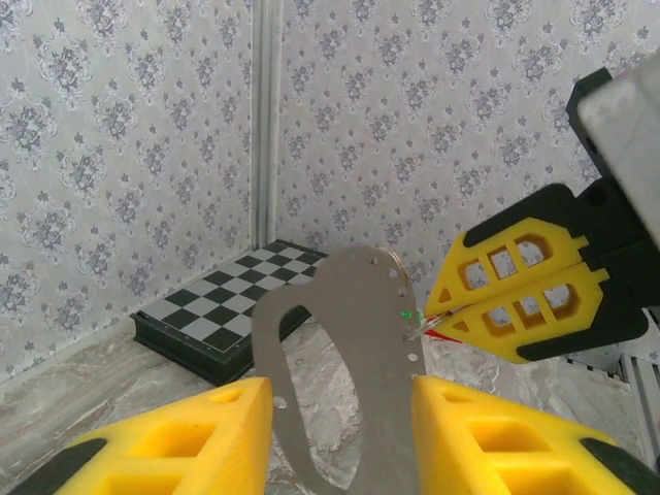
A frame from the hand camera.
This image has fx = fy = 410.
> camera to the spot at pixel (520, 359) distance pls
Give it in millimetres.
141 millimetres
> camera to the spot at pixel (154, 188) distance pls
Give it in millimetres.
653 millimetres
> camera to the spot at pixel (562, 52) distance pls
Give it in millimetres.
577 millimetres
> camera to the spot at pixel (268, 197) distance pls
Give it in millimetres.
892 millimetres
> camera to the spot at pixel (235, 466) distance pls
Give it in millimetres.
65 millimetres
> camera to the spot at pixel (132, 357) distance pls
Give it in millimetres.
559 millimetres
